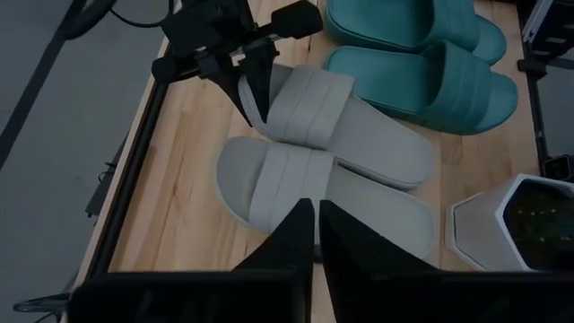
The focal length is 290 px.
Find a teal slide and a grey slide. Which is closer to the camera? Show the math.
Teal slide: at (435, 88), depth ≈ 36.7 cm
Grey slide: at (270, 173), depth ≈ 30.3 cm
Depths: 30.3 < 36.7
Closer: grey slide
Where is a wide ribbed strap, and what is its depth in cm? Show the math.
Pixel: (308, 106)
Edges: (275, 98), (340, 115)
Span in pixels = √((340 − 275)² + (115 − 98)²) = 67 px
Real span ≈ 7.6 cm
Distance from the camera = focal length × real span ÷ span in pixels = 290 × 7.6 ÷ 67 = 32.9 cm
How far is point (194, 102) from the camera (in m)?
0.546
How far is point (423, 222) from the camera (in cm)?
32.0
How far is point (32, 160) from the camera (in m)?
1.331
